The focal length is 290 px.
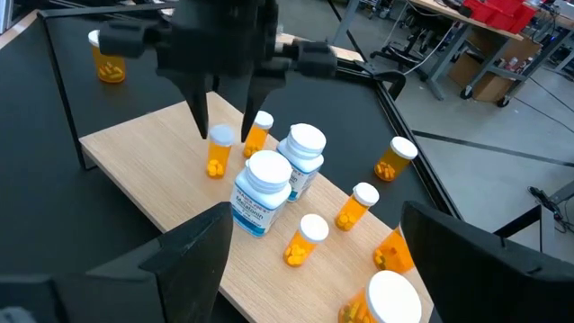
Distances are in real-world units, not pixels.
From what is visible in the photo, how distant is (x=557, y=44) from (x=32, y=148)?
170.32 inches

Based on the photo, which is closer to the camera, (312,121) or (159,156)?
(159,156)

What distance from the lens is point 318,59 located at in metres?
0.232

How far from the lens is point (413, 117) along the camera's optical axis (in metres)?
2.578

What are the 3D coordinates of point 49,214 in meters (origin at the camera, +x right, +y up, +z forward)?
(-0.248, -0.055, 0.301)

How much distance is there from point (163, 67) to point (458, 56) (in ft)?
13.458

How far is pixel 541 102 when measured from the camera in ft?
13.159

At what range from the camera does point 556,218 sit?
219.0 cm

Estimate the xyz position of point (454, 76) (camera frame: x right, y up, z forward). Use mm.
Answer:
(2066, 1052, 3548)

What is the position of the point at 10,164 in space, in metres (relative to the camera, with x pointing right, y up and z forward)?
(-0.311, -0.003, 0.326)

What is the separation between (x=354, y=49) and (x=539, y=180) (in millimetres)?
2173

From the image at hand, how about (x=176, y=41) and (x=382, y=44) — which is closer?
(x=176, y=41)

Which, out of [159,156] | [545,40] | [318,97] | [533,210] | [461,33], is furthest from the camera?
[545,40]

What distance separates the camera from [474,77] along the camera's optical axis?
321.6cm

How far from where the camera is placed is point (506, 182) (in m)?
2.307

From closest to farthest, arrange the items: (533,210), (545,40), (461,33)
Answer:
(533,210), (461,33), (545,40)

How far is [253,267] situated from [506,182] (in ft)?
8.925

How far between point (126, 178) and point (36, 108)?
20.8 cm

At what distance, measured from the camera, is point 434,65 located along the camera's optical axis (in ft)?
11.145

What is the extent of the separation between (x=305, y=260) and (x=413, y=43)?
359.8 centimetres

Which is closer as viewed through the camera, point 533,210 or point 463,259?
point 463,259

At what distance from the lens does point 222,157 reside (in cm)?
31.4

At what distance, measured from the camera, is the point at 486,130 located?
2.867 metres
